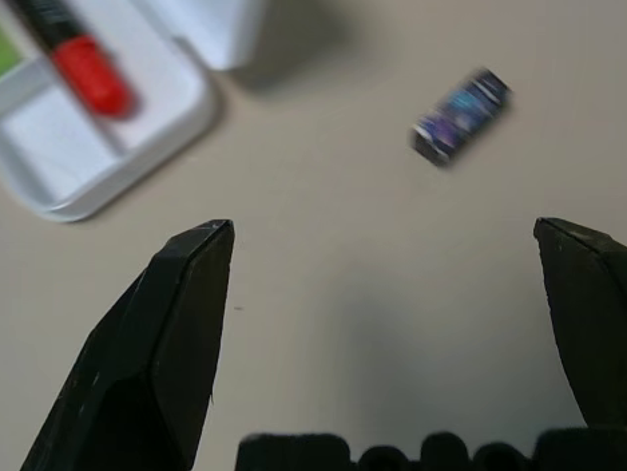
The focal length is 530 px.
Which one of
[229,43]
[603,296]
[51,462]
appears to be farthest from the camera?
[229,43]

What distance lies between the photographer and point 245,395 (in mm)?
203

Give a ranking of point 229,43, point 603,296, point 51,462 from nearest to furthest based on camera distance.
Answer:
1. point 51,462
2. point 603,296
3. point 229,43

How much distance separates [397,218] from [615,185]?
0.091 m

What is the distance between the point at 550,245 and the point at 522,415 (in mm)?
111

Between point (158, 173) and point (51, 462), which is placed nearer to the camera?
point (51, 462)

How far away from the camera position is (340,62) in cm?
22.5

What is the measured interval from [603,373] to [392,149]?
14.3 cm

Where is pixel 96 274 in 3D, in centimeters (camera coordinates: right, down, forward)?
(-8.6, 1.5, 21.5)

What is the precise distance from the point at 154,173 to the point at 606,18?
0.684ft

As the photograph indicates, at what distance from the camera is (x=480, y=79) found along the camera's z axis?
0.652ft

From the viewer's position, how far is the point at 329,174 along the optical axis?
0.217 metres

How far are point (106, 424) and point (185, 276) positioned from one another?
29 mm

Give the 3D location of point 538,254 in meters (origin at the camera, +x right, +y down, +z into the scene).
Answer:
(0.090, 0.008, 0.205)

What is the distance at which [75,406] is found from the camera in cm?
7.4

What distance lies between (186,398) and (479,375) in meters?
0.138

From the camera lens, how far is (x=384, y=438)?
19.7cm

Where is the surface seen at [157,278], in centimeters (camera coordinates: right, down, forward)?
(-2.7, 0.8, 9.5)

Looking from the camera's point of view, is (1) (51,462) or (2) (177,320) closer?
(1) (51,462)

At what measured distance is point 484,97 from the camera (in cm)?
19.8

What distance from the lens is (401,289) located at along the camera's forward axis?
0.677ft

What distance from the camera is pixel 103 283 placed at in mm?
214
